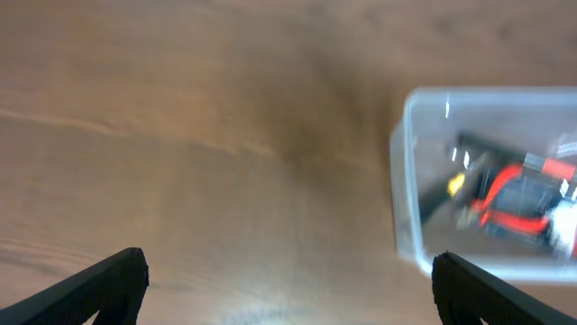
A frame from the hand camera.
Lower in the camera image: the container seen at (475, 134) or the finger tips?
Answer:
In the camera image, the finger tips appear lower than the container seen at (475, 134).
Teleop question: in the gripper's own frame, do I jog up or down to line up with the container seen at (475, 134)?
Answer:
It's down in the gripper's frame.
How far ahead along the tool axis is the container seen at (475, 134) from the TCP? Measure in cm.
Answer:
Approx. 30.1cm.
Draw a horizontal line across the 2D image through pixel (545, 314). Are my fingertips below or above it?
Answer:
The fingertips appear above pixel (545, 314) in the 2D image.
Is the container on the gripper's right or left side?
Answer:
Right, as far as I can tell.
